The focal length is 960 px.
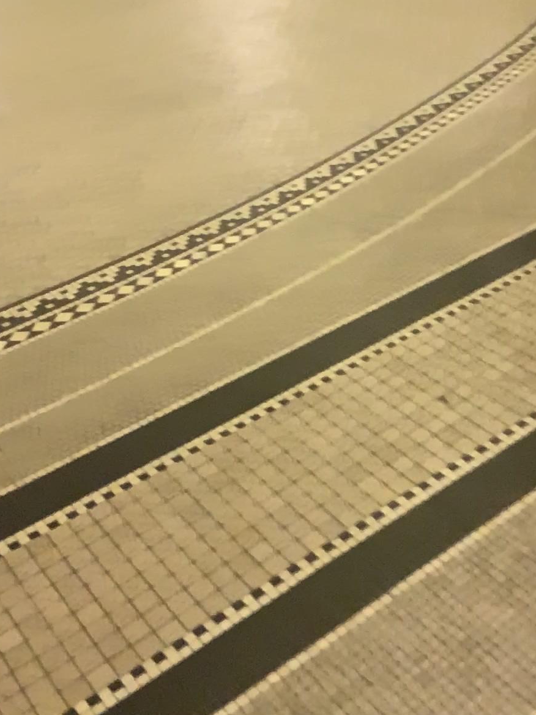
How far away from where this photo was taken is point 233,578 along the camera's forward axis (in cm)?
176

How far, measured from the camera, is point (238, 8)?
4934 millimetres

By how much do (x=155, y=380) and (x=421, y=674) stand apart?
1015 millimetres

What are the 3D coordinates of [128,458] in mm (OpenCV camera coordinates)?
(-293, 212, 2062)

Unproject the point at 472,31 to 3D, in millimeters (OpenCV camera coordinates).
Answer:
(924, -1475, 4271)

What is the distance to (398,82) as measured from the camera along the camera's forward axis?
3.82m

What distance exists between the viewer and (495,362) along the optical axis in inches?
86.5

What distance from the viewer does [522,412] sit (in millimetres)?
2034

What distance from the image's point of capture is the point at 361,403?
2.13 m

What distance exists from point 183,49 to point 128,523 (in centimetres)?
310

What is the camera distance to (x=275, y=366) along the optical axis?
2.28m

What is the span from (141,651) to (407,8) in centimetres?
385

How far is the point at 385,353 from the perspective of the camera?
2.28 m

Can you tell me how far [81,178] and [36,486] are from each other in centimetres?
161

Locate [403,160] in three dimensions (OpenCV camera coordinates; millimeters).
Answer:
(452, -659, 3185)

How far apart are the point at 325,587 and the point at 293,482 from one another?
0.29 m

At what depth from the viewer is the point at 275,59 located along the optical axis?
423cm
